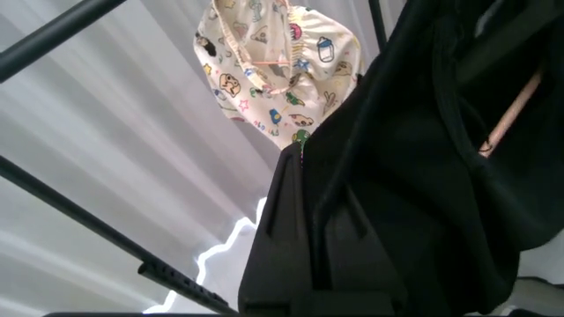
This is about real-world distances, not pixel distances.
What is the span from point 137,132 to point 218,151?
33.2 centimetres

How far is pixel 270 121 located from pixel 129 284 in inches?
43.57

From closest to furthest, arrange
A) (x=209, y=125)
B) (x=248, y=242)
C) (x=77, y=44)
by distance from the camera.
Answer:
(x=77, y=44)
(x=209, y=125)
(x=248, y=242)

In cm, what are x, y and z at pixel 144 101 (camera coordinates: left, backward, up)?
(47.1, -100.4, 20.5)

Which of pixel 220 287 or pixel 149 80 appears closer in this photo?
pixel 149 80

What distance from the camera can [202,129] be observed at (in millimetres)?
1169

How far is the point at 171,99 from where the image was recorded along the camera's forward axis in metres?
1.054

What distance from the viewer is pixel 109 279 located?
3.911 feet

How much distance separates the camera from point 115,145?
3.310ft

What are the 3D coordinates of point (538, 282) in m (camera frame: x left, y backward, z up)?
(-0.615, -0.672, -0.291)

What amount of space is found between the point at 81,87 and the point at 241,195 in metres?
0.781

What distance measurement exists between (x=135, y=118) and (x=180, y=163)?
25.3 centimetres

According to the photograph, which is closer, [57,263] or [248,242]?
[57,263]

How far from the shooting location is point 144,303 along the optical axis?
132.5 cm

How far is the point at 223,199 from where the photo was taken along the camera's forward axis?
135.1 centimetres

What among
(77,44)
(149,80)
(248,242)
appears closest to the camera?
(77,44)

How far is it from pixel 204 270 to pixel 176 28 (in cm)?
108.3

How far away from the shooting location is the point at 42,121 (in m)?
0.862

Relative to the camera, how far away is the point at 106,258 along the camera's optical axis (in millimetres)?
1151

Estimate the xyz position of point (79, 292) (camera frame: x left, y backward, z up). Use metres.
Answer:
(0.804, -1.147, -0.538)

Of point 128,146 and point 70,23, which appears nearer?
point 70,23

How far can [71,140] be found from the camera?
927mm
